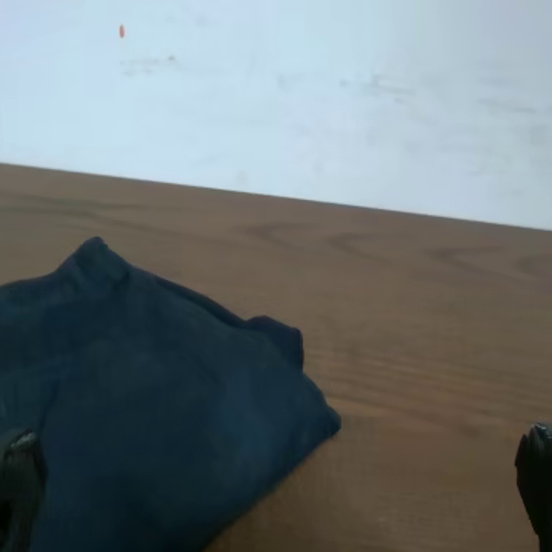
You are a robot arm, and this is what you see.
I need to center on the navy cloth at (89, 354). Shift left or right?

left

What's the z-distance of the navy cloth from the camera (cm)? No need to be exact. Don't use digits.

thirty-one centimetres

